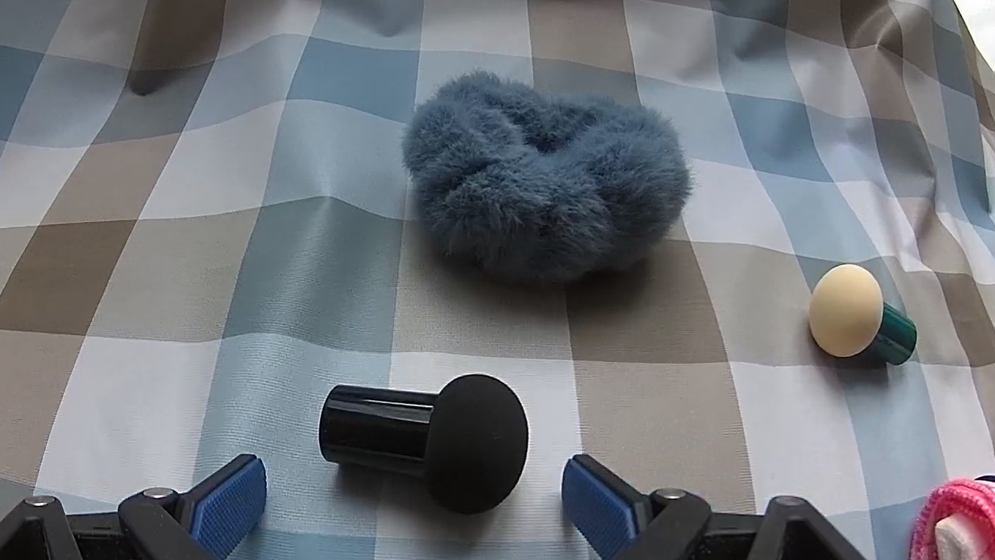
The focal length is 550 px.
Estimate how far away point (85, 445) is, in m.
0.164
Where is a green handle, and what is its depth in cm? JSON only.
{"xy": [845, 320], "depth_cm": 16.8}
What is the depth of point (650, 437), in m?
0.168
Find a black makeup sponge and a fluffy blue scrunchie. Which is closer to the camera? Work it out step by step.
Black makeup sponge: pixel (475, 445), depth ≈ 13.6 cm
Fluffy blue scrunchie: pixel (545, 188), depth ≈ 17.2 cm
Depths: 13.6 < 17.2
Closer: black makeup sponge
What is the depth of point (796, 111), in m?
0.265
